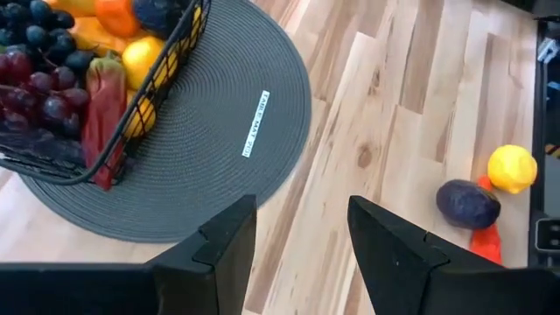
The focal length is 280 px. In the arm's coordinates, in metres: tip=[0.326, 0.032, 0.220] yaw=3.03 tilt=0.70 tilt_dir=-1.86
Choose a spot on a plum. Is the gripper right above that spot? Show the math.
Plum: pixel (469, 206)
Spot straight below the gripper: (261, 243)
Error right in the picture ≈ 0.234 m
Error up in the picture ≈ 0.040 m
Picture right, in the arm's axes = (cos(yaw), sin(yaw)) = (cos(3.03), sin(3.03)) = (-0.994, 0.111)
Picture up, in the arm's axes = (-sin(yaw), cos(yaw)) = (-0.111, -0.994)
Move = error right × picture right + error up × picture up = 0.234 × (-0.994, 0.111) + 0.040 × (-0.111, -0.994) = (-0.237, -0.014) m
Goal = tip + move = (0.326, 0.032) + (-0.237, -0.014) = (0.089, 0.018) m
Length of the move = √((-0.237)² + (-0.014)²) = 0.237 m
Lined up (within 0.02 m)? 0.237 ≥ 0.02, so no
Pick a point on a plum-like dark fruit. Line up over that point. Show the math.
Plum-like dark fruit: pixel (63, 73)
Spot straight below the gripper: (261, 243)
Error right in the picture ≈ -0.192 m
Error up in the picture ≈ 0.141 m
Picture right, in the arm's axes = (cos(yaw), sin(yaw)) = (cos(3.03), sin(3.03)) = (-0.994, 0.111)
Picture up, in the arm's axes = (-sin(yaw), cos(yaw)) = (-0.111, -0.994)
Move = error right × picture right + error up × picture up = -0.192 × (-0.994, 0.111) + 0.141 × (-0.111, -0.994) = (0.175, -0.161) m
Goal = tip + move = (0.326, 0.032) + (0.175, -0.161) = (0.501, -0.129) m
Length of the move = √(0.175² + (-0.161)²) = 0.238 m
Lined up already (within 0.02 m)? 0.238 ≥ 0.02, so no
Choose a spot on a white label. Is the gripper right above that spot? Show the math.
White label: pixel (251, 136)
Spot straight below the gripper: (261, 243)
Error right in the picture ≈ -0.016 m
Error up in the picture ≈ 0.129 m
Picture right, in the arm's axes = (cos(yaw), sin(yaw)) = (cos(3.03), sin(3.03)) = (-0.994, 0.111)
Picture up, in the arm's axes = (-sin(yaw), cos(yaw)) = (-0.111, -0.994)
Move = error right × picture right + error up × picture up = -0.016 × (-0.994, 0.111) + 0.129 × (-0.111, -0.994) = (0.002, -0.130) m
Goal = tip + move = (0.326, 0.032) + (0.002, -0.130) = (0.328, -0.098) m
Length of the move = √(0.002² + (-0.130)²) = 0.130 m
Lined up (within 0.02 m)? 0.130 ≥ 0.02, so no
